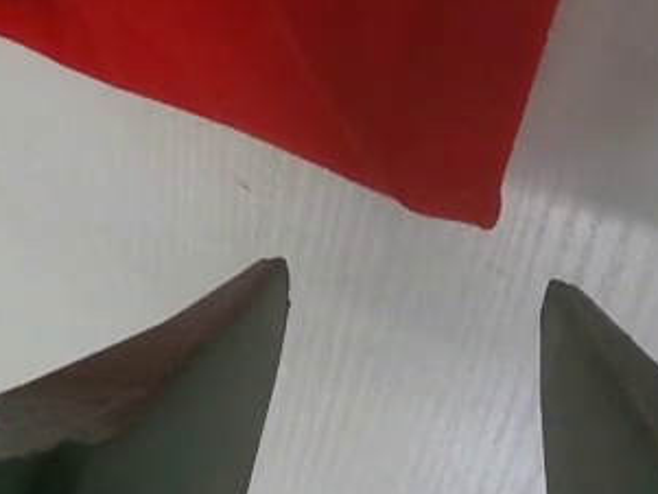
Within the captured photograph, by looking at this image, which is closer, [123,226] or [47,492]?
[47,492]

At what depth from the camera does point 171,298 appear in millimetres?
222

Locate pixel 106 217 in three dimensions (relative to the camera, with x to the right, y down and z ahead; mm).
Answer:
(-54, -8, 218)

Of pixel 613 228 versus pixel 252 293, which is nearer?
pixel 252 293

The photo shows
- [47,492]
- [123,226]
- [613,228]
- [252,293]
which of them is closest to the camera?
[47,492]

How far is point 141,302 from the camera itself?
0.744 ft

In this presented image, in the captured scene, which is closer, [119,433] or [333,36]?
[119,433]

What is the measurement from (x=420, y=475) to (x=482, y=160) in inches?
3.69

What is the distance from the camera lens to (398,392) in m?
0.207

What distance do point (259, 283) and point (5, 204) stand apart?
11.6cm

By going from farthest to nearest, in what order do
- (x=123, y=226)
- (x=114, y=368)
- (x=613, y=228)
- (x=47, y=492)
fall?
(x=123, y=226) → (x=613, y=228) → (x=114, y=368) → (x=47, y=492)

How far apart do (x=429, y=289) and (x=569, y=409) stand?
0.249 ft

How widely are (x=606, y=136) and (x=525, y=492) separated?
0.093 meters

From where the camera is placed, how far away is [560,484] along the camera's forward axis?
0.389 ft

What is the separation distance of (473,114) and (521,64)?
13 mm

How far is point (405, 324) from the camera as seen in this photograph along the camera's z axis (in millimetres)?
198

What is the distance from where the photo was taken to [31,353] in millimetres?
251

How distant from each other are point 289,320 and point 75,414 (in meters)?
0.129

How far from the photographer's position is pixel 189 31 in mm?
167

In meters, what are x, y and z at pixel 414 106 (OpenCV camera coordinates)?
(0.016, -0.026, 0.157)

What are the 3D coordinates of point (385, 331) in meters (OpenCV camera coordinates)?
(0.014, 0.019, 0.201)

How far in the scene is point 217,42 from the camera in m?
0.166

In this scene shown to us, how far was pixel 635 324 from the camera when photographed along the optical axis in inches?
6.91
